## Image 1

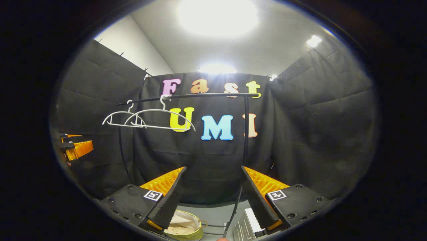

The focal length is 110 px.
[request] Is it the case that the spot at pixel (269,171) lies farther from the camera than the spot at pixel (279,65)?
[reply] no
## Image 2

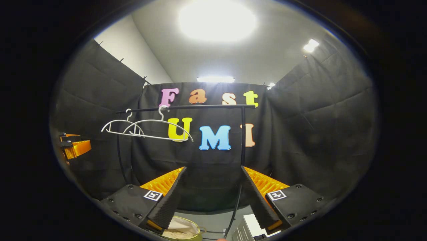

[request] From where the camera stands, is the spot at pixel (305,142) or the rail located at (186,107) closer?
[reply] the rail located at (186,107)
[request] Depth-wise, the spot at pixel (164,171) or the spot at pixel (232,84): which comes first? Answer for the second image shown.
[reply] the spot at pixel (164,171)
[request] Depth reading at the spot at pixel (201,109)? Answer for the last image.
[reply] 125.6 cm
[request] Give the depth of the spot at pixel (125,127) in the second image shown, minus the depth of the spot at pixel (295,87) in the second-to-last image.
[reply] 24.1 cm
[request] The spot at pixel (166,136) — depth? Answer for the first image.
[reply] 108.7 cm
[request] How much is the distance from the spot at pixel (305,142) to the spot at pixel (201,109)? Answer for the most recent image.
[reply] 113.4 cm
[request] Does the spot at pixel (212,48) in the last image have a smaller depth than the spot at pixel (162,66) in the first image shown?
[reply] yes
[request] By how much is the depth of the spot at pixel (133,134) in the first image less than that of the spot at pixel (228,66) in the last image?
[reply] 133.6 cm
